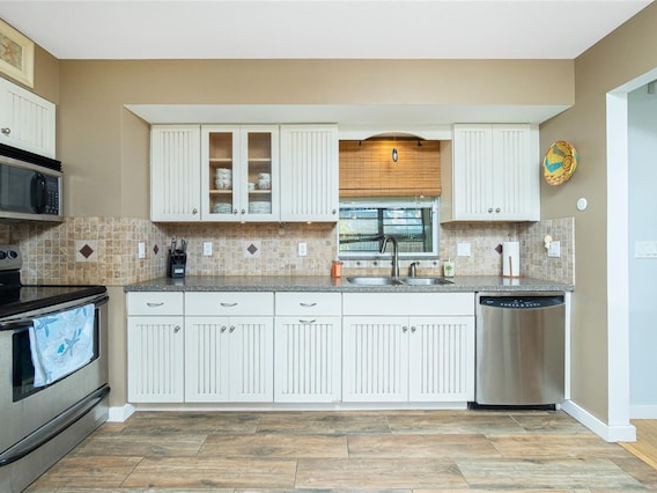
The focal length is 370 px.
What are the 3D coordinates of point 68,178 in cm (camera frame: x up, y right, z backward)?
(47, -179, -253)

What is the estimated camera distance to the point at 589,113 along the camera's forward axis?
2.44m

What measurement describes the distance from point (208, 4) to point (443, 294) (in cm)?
227

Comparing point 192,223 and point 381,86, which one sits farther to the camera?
point 192,223

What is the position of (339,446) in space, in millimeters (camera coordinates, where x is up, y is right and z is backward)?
(-1194, 66, -2199)

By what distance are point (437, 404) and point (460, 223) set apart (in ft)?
5.05

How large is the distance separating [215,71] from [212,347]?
191 cm

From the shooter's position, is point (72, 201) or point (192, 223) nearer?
point (72, 201)

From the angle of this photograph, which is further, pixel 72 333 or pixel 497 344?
pixel 497 344

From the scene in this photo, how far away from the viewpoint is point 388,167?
3.28 m

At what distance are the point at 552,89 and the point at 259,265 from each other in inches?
102

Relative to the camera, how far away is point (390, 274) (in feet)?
10.7

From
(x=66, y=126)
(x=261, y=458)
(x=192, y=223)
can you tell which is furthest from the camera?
(x=192, y=223)

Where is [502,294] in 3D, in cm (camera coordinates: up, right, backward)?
(-34, 122, -258)

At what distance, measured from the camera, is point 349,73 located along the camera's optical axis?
252cm

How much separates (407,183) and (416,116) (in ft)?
2.16

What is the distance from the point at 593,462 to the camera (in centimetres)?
205

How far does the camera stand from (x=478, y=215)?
2.98m

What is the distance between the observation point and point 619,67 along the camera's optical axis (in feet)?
7.19

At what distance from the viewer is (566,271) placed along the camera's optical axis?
2.63 metres

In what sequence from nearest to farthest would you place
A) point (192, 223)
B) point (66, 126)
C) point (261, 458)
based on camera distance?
point (261, 458)
point (66, 126)
point (192, 223)

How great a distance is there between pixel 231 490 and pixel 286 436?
1.73 feet

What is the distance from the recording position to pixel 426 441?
7.37ft
